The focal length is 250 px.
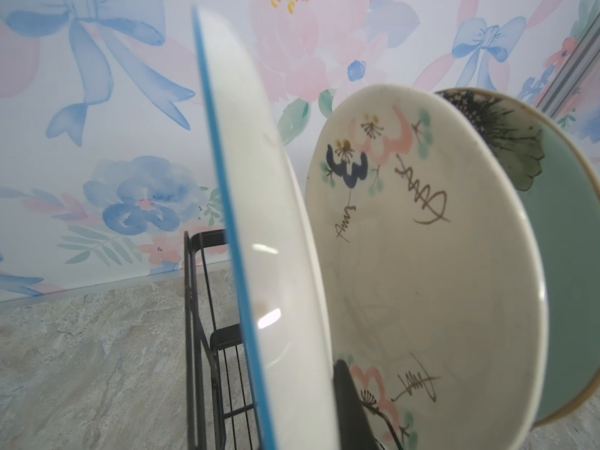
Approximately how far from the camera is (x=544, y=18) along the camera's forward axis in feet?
1.35

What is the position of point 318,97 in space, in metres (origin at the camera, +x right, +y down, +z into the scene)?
(0.029, -0.183, 0.391)

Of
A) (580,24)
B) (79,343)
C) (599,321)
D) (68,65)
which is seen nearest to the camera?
(599,321)

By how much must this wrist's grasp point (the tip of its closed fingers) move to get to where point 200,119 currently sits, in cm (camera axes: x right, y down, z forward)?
(-14.2, -19.0, 27.0)

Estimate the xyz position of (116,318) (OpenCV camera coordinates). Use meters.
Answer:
(-0.295, 0.141, 0.425)

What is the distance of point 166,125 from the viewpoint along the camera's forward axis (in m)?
0.36

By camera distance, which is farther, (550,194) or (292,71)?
(292,71)

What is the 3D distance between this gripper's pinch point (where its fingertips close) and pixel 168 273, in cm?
48.8

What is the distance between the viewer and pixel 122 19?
282mm

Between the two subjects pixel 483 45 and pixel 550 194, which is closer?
pixel 550 194

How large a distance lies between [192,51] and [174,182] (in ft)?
0.57

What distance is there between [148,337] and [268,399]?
0.43 m

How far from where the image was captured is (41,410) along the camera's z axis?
13.26 inches

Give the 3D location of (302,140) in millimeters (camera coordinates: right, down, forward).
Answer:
(5, -132, 429)

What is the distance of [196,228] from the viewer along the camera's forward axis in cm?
47.3

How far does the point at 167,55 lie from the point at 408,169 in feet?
1.06

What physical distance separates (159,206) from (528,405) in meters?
0.47

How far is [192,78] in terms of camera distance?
13.04 inches

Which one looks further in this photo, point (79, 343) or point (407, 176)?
point (79, 343)

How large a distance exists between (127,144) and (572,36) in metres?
0.78

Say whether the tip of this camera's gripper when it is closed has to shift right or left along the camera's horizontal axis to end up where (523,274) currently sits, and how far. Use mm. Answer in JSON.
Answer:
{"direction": "right", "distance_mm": 62}

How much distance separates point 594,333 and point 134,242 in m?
0.54

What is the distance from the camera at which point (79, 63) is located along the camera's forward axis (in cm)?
29.4

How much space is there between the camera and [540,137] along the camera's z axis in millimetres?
102

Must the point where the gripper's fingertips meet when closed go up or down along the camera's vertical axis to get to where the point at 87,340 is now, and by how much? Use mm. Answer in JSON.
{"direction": "down", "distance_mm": 110}

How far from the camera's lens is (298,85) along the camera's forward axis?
1.225ft

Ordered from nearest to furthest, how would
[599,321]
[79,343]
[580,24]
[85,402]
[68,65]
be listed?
[599,321], [68,65], [85,402], [79,343], [580,24]
